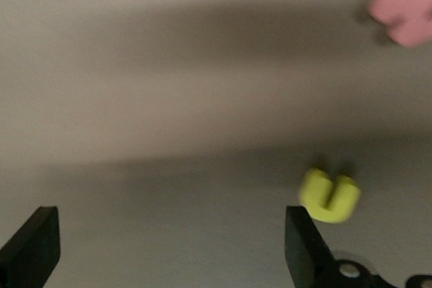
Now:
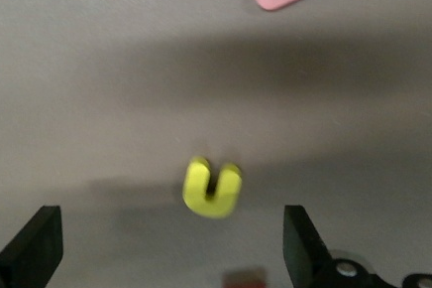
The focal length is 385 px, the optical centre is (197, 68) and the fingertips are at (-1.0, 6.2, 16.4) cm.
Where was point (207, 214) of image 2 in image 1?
[322, 218]
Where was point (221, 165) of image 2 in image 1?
[337, 177]
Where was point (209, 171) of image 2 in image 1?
[330, 183]
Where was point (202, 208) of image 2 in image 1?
[317, 212]
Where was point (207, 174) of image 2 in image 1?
[327, 185]
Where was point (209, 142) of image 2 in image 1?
[328, 156]
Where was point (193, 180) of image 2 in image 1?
[312, 189]
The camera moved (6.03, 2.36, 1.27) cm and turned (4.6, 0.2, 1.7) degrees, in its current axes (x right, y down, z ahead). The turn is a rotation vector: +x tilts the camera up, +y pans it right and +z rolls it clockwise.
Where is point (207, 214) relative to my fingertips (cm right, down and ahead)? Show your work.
In image 1: (322, 218)
Lens distortion: small
With the camera's turn undone = (322, 218) rotated by (-4.6, -0.2, -1.7) degrees = (330, 251)
Parallax in x = 330 - 207 = 123 px
Pixels from centre = 330 - 197 = 133 px
Depth = (focal length * move right - pixels from centre * move ahead) / parallax = (385 * 6.03 - 133 * 1.27) / 123 = (2321.55 - 168.91) / 123 = 2152.64 / 123 = 17.5 cm
Right of the camera = (x - centre x) * depth / focal length = (207 - 197) * 17.5 / 385 = 0.5 cm
Down from the camera = (y - centre y) * depth / focal length = (214 - 68) * 17.5 / 385 = 6.6 cm
From the fingertips = (right, down, depth) - fingertips = (0.5, 6.6, 17.5) - (-1.0, 6.2, 16.4) = (1.5, 0.4, 1.1) cm
Between the fingers? maybe
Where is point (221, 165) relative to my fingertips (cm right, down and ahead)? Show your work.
In image 1: (337, 177)
Lens distortion: small
With the camera's turn undone = (337, 177) rotated by (-4.6, -0.2, -1.7) degrees = (343, 207)
Parallax in x = 343 - 221 = 122 px
Pixels from centre = 343 - 197 = 146 px
Depth = (focal length * move right - pixels from centre * move ahead) / parallax = (385 * 6.03 - 146 * 1.27) / 122 = (2321.55 - 185.42) / 122 = 2136.13 / 122 = 17.5 cm
Right of the camera = (x - centre x) * depth / focal length = (221 - 197) * 17.5 / 385 = 1.1 cm
Down from the camera = (y - centre y) * depth / focal length = (165 - 68) * 17.5 / 385 = 4.4 cm
From the fingertips = (right, down, depth) - fingertips = (1.1, 4.4, 17.5) - (-1.0, 6.2, 16.4) = (2.1, -1.8, 1.1) cm
Between the fingers? maybe
